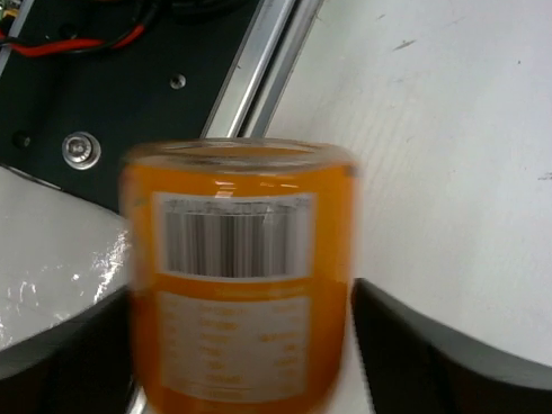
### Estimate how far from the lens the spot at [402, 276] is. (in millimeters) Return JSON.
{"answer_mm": 170}

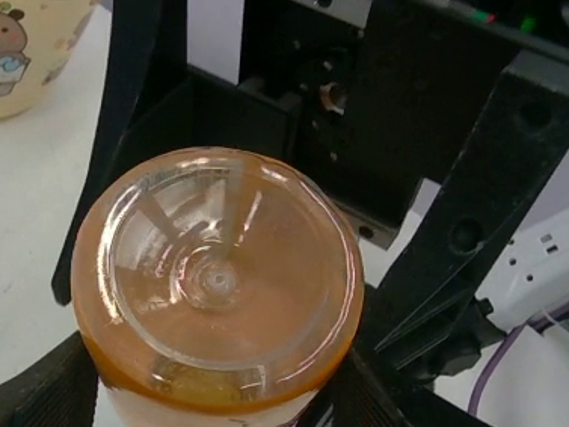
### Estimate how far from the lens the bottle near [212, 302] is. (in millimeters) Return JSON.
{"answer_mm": 117}

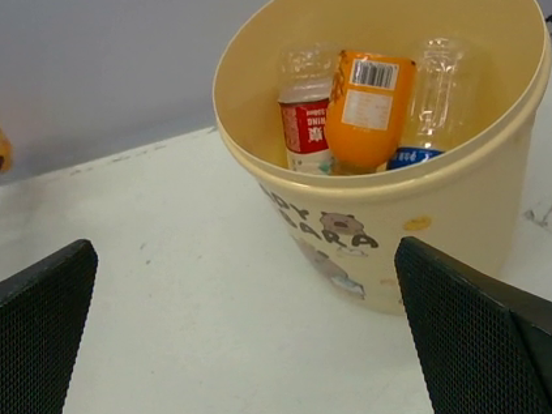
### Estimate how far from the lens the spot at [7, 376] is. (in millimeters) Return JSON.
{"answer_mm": 93}

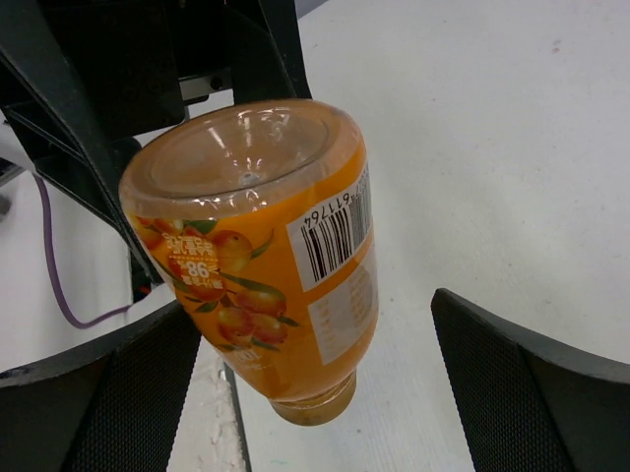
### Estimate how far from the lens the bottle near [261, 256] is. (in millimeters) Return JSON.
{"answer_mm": 79}

